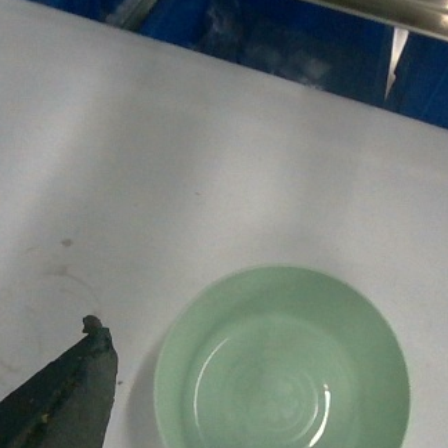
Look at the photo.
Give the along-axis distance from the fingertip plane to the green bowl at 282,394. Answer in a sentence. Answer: Projected onto the approach axis, the distance from the fingertips to the green bowl at 282,394 comes to 13.2 cm.
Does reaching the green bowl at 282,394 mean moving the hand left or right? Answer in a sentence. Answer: The lateral correction needed for the green bowl at 282,394 is to the left.
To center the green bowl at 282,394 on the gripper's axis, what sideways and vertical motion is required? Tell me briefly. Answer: The gripper should go 2.0 cm left and 15.6 cm down.
